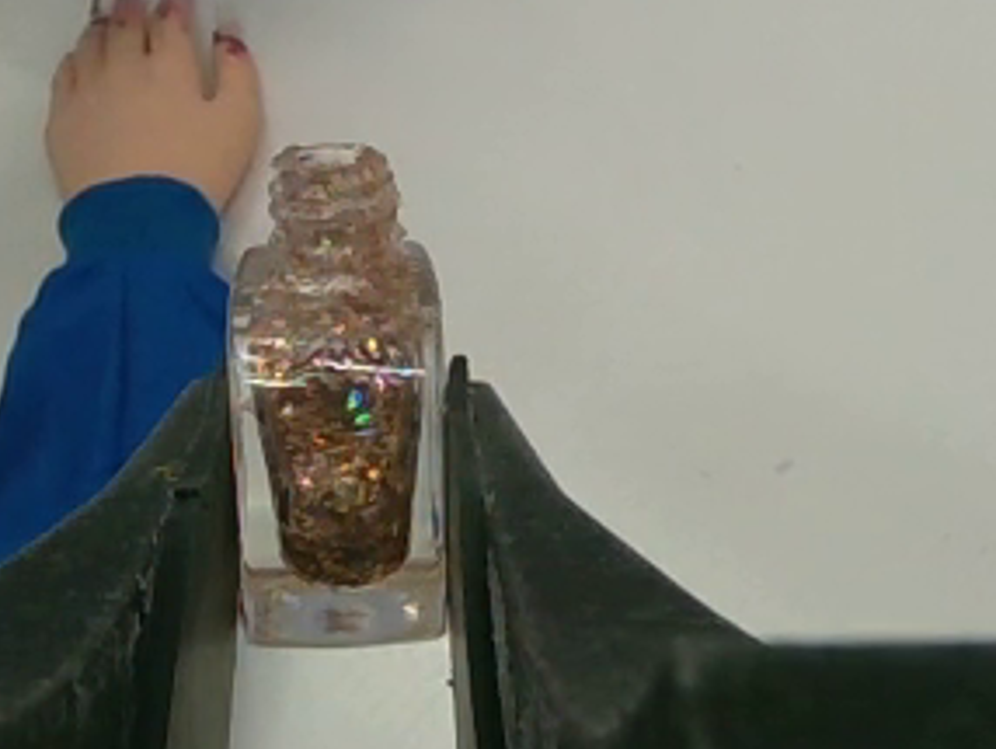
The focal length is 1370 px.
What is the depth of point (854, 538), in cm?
40.3
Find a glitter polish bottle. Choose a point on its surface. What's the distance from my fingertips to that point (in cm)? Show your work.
Where the fingertips would meet: pixel (350, 415), depth ≈ 14.9 cm
Glitter polish bottle: pixel (339, 311), depth ≈ 12.5 cm
Ahead = object depth − fingertip depth = 12.5 − 14.9 = -2.4 cm
Right of the fingertips ≈ 0.0 cm
Down from the fingertips ≈ -1.3 cm
Total distance = √(ahead² + right² + down²) = √((-2.4)² + 0.0² + (-1.3)²) = 2.7 cm
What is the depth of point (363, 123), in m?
0.557
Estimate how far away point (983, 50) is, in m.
0.491
